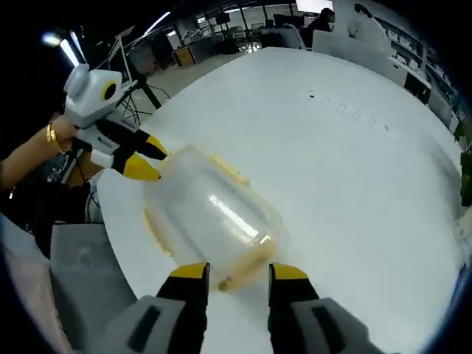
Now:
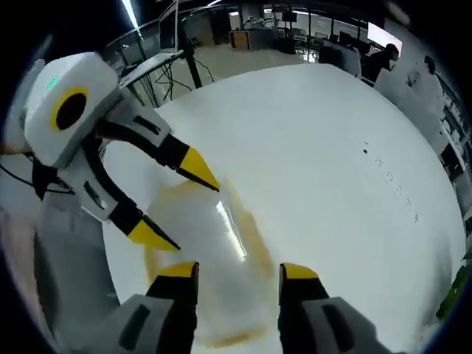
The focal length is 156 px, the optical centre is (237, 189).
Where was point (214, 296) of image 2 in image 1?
[222, 249]
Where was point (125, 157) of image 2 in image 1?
[116, 179]
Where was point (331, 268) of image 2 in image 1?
[317, 184]
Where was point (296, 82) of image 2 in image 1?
[239, 69]
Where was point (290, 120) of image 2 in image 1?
[240, 97]
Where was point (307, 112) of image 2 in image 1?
[252, 87]
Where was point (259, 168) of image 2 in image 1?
[225, 137]
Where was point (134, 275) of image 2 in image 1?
[149, 267]
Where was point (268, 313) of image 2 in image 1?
[278, 245]
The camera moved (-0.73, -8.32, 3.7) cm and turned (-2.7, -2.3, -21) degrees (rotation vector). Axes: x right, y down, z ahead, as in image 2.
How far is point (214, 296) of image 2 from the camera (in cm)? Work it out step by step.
Match in image 1: (222, 249)
Lens distortion: too large to triangulate
Depth ~ 17.3 cm
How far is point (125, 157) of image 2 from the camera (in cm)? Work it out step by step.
Match in image 1: (116, 179)
Lens distortion: too large to triangulate
Depth ~ 33.2 cm
